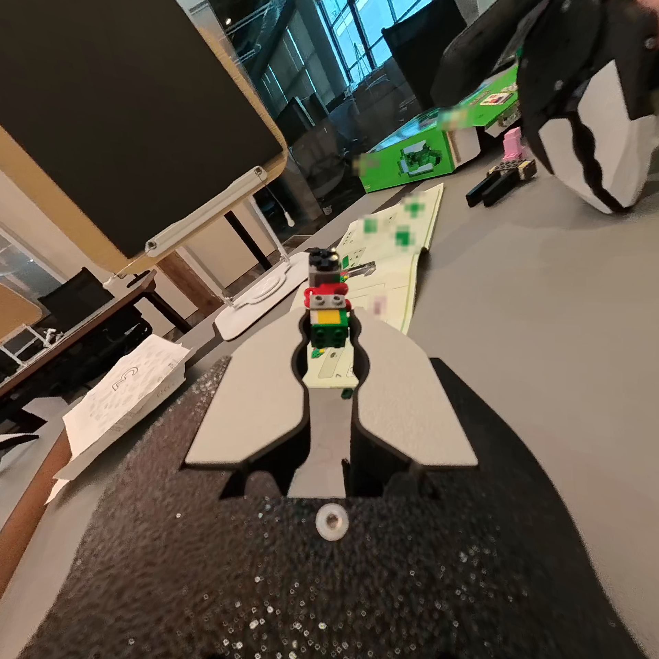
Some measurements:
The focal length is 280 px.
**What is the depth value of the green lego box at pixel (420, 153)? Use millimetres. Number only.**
486

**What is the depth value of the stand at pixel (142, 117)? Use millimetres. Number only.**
384

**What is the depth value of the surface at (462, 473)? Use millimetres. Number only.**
62

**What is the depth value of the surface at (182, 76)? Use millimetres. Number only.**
395

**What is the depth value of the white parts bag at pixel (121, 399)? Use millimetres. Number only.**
361

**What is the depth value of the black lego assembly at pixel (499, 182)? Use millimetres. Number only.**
318

